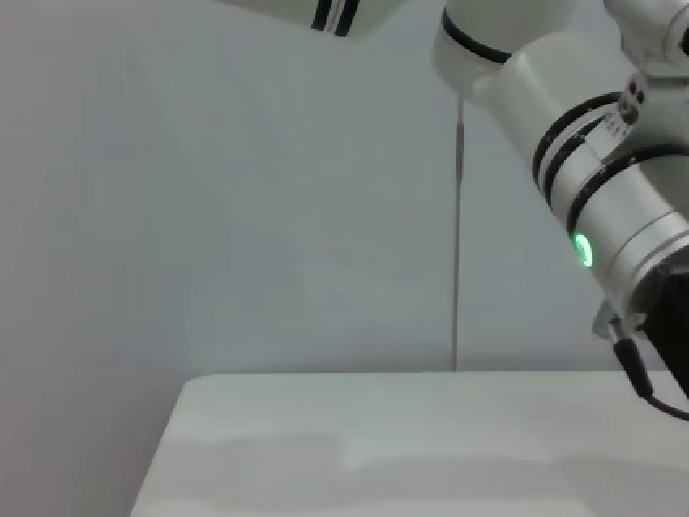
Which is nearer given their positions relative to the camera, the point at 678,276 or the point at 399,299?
the point at 678,276

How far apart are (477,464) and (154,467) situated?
200 mm

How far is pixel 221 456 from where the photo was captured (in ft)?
2.02

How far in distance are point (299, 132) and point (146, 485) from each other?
29.1 cm

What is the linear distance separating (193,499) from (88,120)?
0.31 m

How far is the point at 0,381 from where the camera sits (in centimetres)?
76.6

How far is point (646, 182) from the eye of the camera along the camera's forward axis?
0.42 m

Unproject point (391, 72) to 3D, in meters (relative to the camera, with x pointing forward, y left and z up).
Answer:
(0.726, -0.035, 0.138)

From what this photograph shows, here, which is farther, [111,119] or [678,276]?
[111,119]

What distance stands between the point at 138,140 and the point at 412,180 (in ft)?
0.69

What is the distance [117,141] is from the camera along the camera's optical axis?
0.73 metres

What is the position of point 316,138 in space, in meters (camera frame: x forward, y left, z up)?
(0.739, 0.021, 0.091)

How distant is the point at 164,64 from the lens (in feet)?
2.35

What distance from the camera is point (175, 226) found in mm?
747

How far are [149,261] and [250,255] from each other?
0.08 m

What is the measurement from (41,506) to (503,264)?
416 mm

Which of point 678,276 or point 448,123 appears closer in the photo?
point 678,276

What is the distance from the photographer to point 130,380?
77.4 cm

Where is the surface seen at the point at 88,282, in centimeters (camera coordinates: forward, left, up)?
(75.3, 19.7, -1.9)

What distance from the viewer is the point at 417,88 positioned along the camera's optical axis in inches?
28.80

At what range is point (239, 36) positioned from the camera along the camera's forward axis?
28.13 inches
